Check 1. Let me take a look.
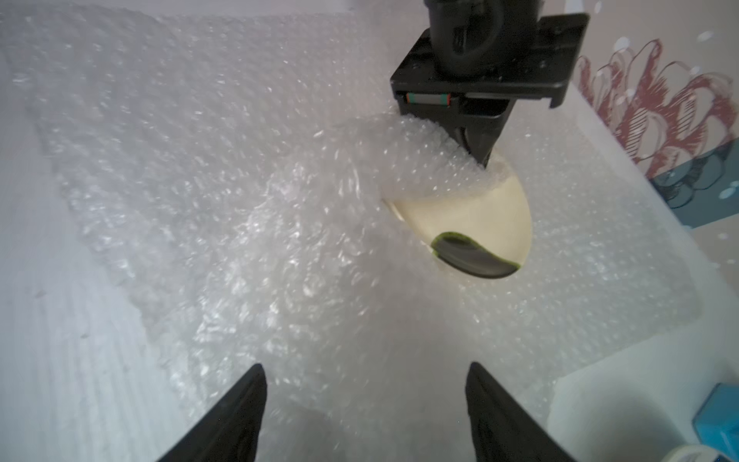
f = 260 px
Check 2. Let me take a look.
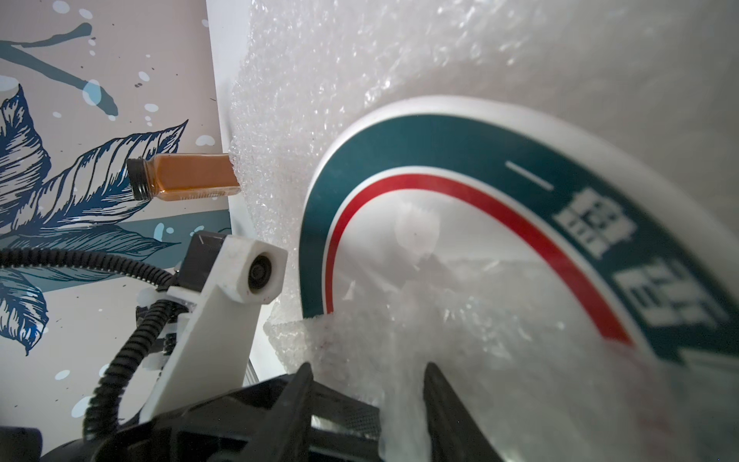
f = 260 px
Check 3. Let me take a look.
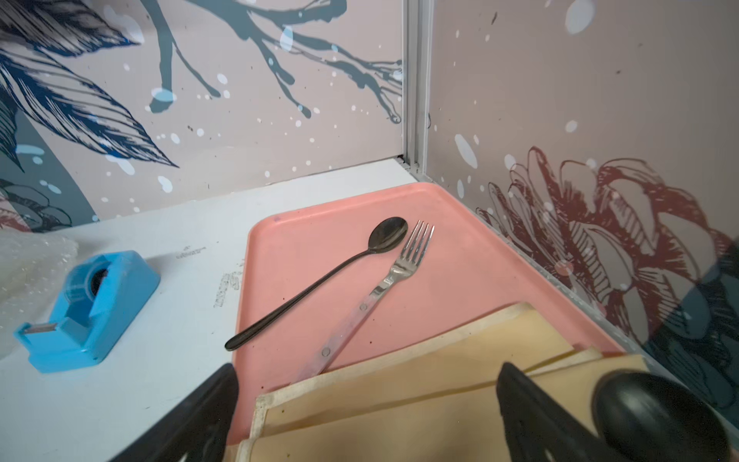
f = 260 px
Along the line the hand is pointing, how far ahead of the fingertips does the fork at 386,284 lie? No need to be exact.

Approximately 14 cm.

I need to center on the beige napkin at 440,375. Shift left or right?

Right.

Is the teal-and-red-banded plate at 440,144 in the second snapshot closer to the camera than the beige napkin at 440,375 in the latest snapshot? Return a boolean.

True

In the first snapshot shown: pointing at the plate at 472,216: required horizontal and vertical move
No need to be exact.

Right: 9 cm / up: 0 cm.

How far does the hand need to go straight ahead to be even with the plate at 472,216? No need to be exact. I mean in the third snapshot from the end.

Approximately 13 cm.

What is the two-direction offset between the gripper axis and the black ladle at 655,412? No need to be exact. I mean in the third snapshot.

Right: 16 cm / down: 6 cm.

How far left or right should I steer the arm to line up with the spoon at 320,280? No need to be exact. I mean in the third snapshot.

Left: 5 cm.

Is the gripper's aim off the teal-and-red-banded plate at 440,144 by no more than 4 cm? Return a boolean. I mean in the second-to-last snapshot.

False

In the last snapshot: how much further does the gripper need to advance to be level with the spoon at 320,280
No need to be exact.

Approximately 15 cm.

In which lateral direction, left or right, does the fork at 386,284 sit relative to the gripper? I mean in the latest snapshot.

Right.

